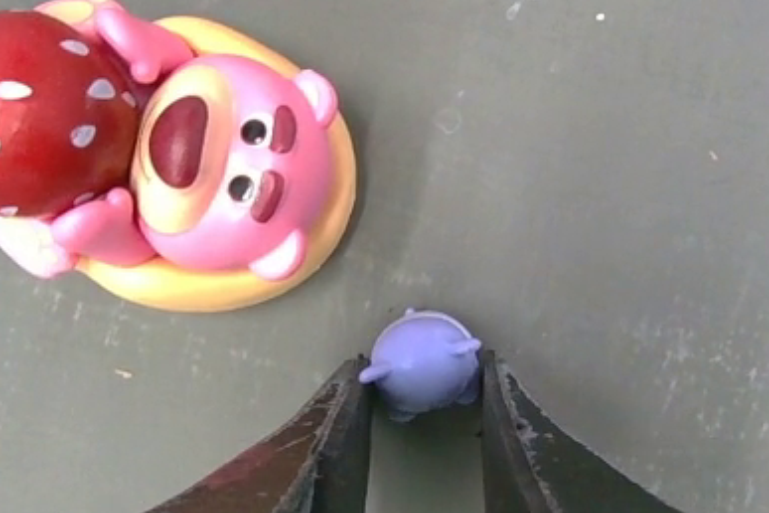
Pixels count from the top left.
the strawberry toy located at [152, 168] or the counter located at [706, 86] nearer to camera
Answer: The strawberry toy
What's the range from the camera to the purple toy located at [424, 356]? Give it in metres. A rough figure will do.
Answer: 0.14 m
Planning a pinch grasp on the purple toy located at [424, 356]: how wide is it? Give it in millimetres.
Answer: 20 mm
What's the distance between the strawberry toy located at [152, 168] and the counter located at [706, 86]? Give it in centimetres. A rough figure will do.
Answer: 11 cm
